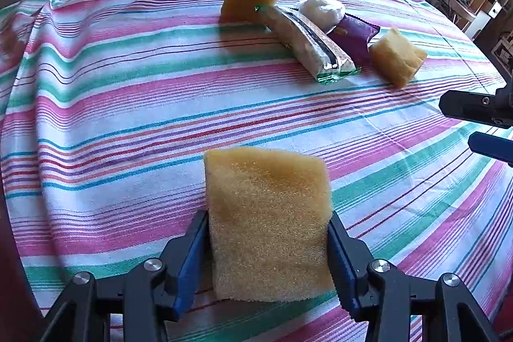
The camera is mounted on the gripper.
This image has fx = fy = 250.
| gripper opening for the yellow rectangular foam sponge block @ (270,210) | 51 mm |
